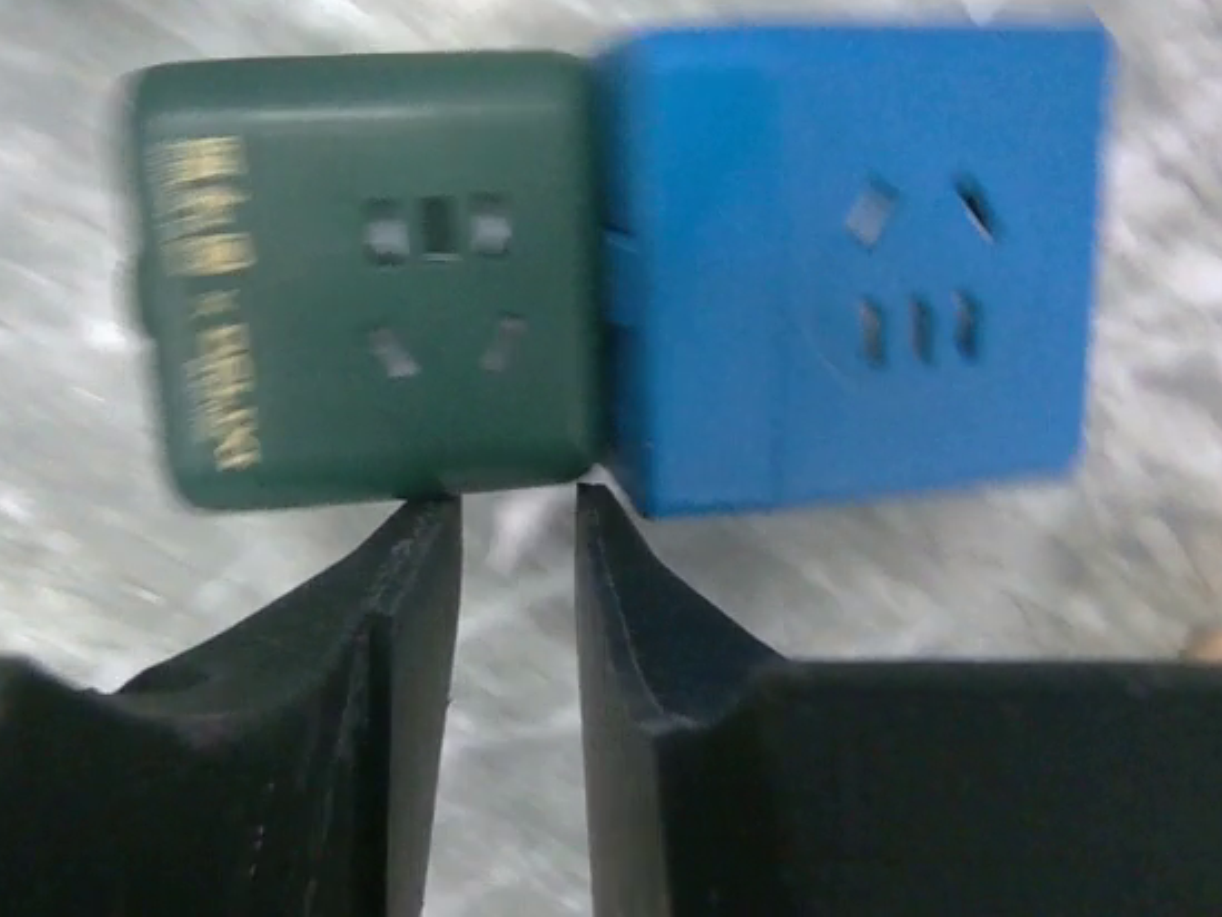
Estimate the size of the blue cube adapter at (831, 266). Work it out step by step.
True span: about 5.8 cm
Edge pixels: (607, 274), (1094, 258)
Apparent span = sqrt((1094 - 607)^2 + (274 - 258)^2) = 487 px
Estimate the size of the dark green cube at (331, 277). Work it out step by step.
True span: about 5.3 cm
Edge pixels: (140, 290), (595, 261)
Apparent span = sqrt((595 - 140)^2 + (290 - 261)^2) = 456 px
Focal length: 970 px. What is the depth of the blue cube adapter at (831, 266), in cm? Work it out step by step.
Distance = focal length * true span / apparent span = 970 * 5.8 / 487 = 11.6 cm
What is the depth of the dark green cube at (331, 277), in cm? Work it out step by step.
Distance = focal length * true span / apparent span = 970 * 5.3 / 456 = 11.3 cm
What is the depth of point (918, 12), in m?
0.168
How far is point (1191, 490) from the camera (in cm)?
18.9
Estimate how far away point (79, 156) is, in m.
0.171
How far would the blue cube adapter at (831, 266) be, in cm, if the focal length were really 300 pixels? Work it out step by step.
Distance = focal length * true span / apparent span = 300 * 5.8 / 487 = 3.6 cm
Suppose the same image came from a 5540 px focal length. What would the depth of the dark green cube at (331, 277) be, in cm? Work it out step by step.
Distance = focal length * true span / apparent span = 5540 * 5.3 / 456 = 64.4 cm
